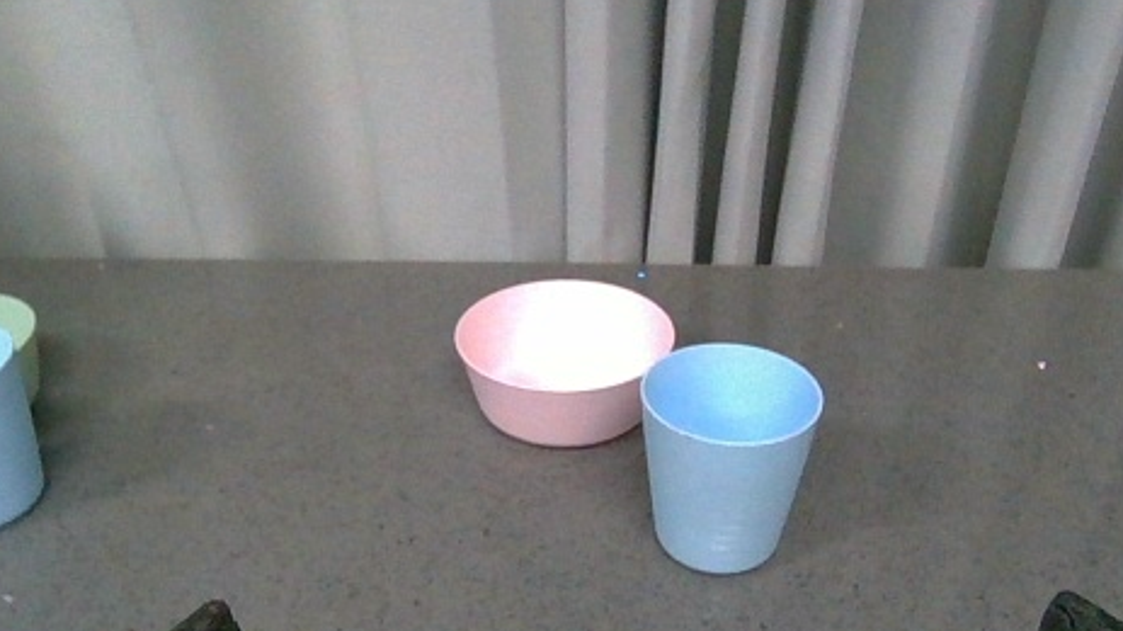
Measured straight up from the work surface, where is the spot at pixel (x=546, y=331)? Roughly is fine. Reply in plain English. Its height is 2 cm.
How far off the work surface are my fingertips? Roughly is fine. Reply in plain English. The drop is 23 cm.
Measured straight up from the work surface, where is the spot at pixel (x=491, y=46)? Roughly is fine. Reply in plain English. Its height is 16 cm.
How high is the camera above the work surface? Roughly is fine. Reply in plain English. It's 30 cm up.
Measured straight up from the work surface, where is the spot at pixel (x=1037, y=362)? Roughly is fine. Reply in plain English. It's 0 cm up.
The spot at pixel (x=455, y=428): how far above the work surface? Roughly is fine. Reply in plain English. Its height is 0 cm.
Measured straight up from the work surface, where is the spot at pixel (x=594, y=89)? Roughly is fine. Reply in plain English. Its height is 14 cm.
